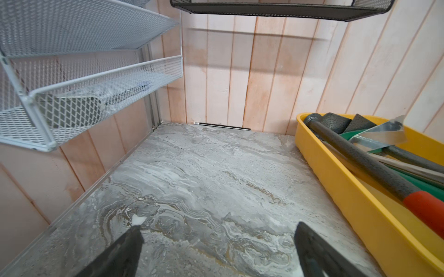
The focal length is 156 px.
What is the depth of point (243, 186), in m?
0.287
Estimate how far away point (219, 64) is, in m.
0.434
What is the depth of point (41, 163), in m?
0.250
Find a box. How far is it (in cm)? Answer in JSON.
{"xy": [336, 191], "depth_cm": 24.4}
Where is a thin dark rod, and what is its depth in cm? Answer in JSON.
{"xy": [223, 125], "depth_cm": 48.0}
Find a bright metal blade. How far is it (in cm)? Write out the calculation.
Pixel: (389, 130)
Opposite edges: (375, 126), (383, 147)
Apparent size = √((383 - 375)² + (147 - 126)²) = 22 px
Real size ≈ 5.1 cm
Distance from the camera = focal length · real size / apparent size = 156 · 5.1 / 22 = 36.2 cm
